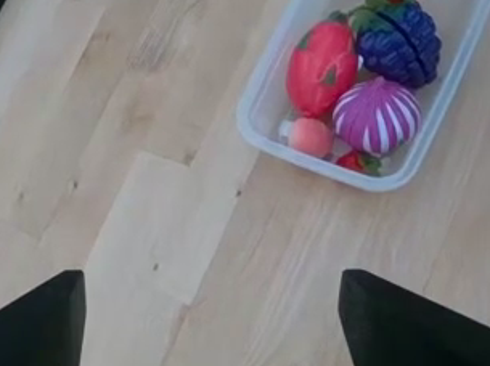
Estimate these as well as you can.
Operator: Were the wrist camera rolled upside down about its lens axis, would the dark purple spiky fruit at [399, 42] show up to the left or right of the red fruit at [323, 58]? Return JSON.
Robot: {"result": "left"}
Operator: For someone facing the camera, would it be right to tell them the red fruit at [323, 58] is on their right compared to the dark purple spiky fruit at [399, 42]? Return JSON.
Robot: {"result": "yes"}
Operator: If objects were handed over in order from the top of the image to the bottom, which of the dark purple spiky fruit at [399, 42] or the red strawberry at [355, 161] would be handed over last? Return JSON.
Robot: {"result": "the red strawberry"}
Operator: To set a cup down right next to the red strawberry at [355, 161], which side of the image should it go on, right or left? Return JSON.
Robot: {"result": "right"}
